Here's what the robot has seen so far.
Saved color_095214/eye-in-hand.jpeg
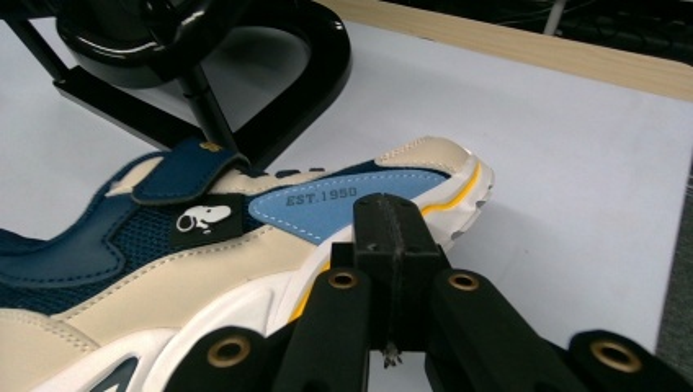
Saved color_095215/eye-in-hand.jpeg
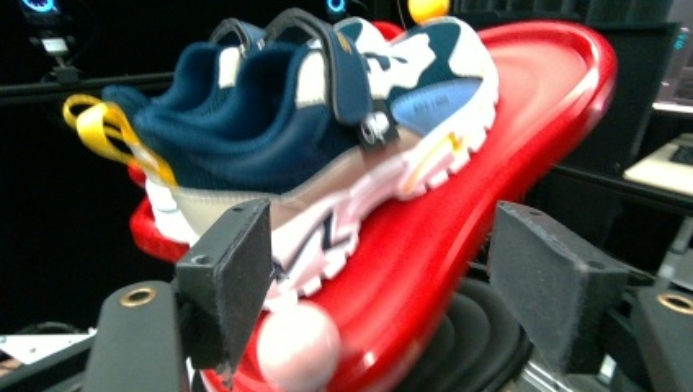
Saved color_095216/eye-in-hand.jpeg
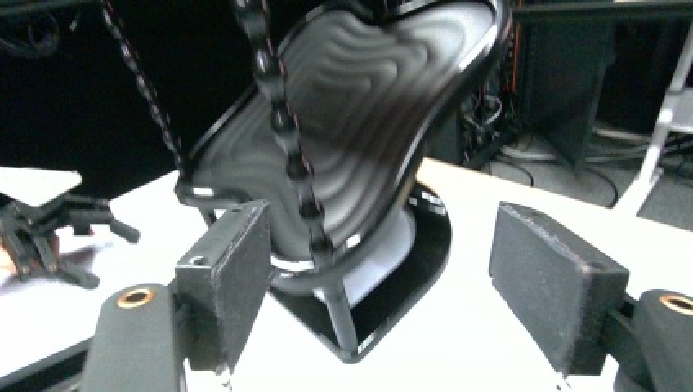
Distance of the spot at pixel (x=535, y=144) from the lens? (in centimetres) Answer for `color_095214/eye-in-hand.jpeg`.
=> That's 25.1 cm.
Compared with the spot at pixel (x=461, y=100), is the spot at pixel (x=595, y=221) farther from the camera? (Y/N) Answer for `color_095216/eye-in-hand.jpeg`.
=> Y.
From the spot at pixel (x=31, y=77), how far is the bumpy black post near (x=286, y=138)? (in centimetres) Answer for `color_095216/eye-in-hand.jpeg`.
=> About 111.1 cm, straight-line.
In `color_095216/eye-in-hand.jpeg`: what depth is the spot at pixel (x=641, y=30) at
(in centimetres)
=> Estimated at 158.6 cm.
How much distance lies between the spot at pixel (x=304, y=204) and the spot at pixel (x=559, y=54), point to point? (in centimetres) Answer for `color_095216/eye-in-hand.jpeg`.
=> Looks like 155.7 cm.
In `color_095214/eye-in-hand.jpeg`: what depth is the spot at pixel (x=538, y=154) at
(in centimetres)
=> The depth is 24.5 cm.
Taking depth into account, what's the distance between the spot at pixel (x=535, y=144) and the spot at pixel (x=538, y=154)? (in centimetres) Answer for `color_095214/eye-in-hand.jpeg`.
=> I get 1.0 cm.
